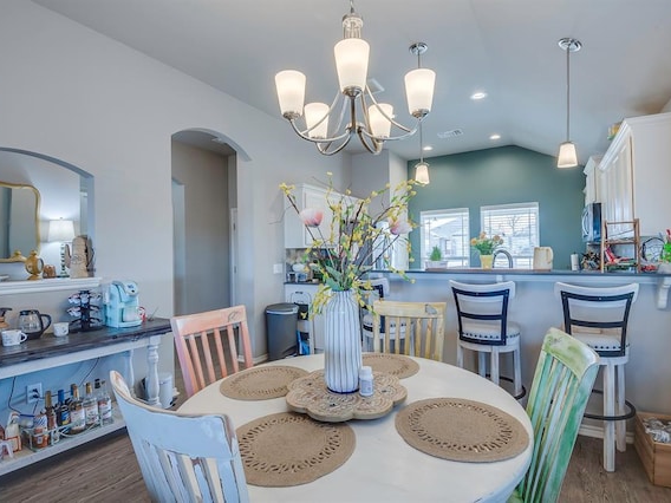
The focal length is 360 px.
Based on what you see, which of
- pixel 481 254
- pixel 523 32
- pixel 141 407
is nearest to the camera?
pixel 141 407

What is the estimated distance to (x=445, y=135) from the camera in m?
5.71

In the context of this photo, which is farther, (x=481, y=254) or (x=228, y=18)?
(x=481, y=254)

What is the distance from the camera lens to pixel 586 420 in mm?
2623

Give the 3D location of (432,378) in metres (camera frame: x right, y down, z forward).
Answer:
(0.44, 0.57, 1.62)

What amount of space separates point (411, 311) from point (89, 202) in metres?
2.64

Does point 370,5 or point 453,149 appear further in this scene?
point 453,149

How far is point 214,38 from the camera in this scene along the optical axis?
9.96 feet

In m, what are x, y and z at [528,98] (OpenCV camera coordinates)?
(2.22, -1.75, 4.10)

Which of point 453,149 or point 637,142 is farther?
point 453,149

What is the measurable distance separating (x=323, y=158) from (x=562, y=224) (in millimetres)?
4283

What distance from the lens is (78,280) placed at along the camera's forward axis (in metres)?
2.75

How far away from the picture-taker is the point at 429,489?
0.88 meters

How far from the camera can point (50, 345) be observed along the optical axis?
2.28m

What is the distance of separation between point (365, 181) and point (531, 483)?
5752 millimetres

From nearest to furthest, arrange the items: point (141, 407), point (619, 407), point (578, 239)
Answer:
1. point (141, 407)
2. point (619, 407)
3. point (578, 239)

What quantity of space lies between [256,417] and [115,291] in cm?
208

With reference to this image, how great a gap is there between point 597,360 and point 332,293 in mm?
881

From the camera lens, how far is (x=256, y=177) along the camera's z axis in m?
4.47

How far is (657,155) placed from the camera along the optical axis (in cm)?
280

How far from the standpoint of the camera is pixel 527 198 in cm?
641

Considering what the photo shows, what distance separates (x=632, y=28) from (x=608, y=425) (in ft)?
8.56

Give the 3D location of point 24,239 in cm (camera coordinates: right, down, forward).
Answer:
(-284, -11, 336)
